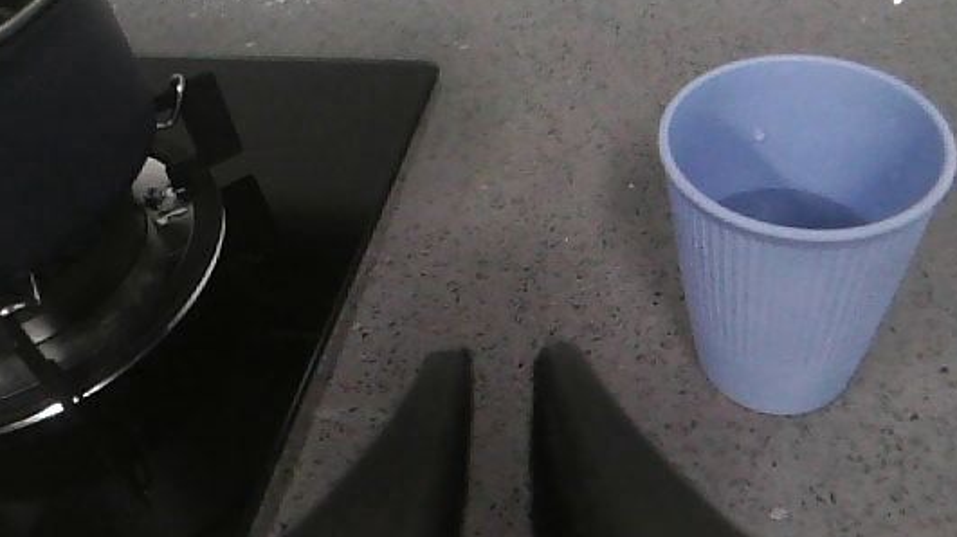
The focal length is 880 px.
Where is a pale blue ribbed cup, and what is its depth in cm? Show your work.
Pixel: (811, 164)
Endpoints: (701, 359), (852, 61)
Span in the image = sqrt((852 - 701)^2 + (359 - 61)^2) = 334 px
Physical span ≈ 11.1 cm
Distance from the camera = focal length * physical span / span in the image = 880 * 11.1 / 334 = 29.2 cm
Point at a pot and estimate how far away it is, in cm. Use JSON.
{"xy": [42, 118], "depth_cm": 29.4}
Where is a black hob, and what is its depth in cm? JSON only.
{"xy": [110, 516], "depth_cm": 7.5}
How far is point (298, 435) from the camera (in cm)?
32.9
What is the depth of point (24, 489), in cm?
31.8
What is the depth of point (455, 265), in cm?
38.3
